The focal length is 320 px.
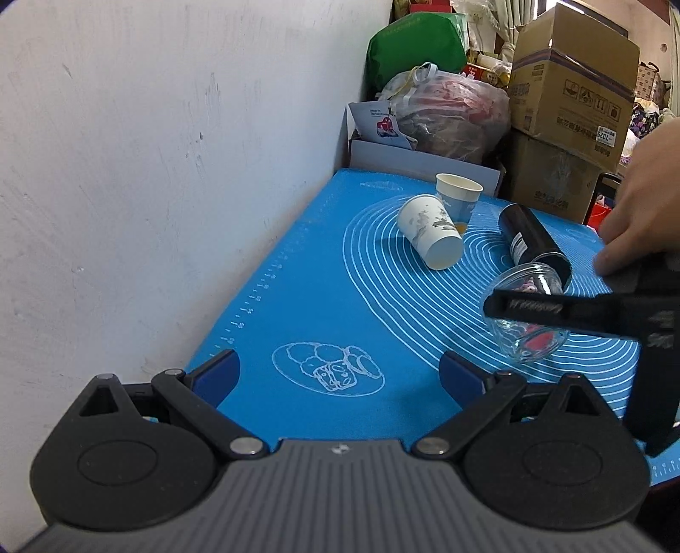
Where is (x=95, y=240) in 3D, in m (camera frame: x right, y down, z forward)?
(-0.133, -0.019, 0.132)

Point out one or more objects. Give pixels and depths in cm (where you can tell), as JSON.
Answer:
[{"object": "blue mat", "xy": [323, 298], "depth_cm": 29.5}, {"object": "white paper cup", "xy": [429, 232], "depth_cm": 33.9}, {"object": "wall", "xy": [149, 170], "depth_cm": 16.2}, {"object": "upright paper cup", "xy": [459, 194], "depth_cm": 38.4}, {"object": "black cylinder", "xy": [534, 243], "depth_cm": 33.2}, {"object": "clear glass cup", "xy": [525, 343]}]

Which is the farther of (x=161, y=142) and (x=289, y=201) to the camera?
(x=289, y=201)

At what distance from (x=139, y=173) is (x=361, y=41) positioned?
0.716m

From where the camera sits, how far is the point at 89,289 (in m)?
0.132

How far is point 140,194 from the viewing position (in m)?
0.159

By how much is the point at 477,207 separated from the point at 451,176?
0.619 feet

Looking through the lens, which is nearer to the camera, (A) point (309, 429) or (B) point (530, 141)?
(A) point (309, 429)

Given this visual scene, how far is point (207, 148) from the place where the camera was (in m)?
0.215

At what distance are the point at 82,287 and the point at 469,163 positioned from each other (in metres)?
0.721

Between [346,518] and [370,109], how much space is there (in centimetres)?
70.5

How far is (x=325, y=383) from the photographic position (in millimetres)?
213

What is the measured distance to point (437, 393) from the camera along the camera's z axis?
0.214 meters

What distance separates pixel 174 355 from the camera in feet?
0.730

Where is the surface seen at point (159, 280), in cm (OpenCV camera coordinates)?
(-12.8, 0.2, 19.5)

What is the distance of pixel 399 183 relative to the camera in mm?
634

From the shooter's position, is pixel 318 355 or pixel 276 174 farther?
pixel 276 174

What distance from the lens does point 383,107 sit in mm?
591
